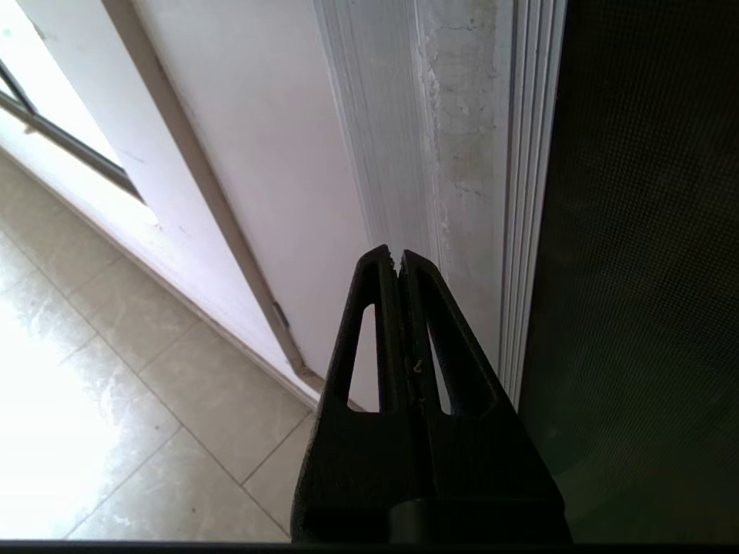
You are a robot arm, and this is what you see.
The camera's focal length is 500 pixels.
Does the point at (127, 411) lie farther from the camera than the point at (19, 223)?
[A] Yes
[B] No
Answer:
[B] No
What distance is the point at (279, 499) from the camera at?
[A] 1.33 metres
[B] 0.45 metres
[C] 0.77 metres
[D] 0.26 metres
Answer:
[A] 1.33 metres
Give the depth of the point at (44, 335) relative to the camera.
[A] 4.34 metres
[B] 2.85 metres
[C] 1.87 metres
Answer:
[C] 1.87 metres
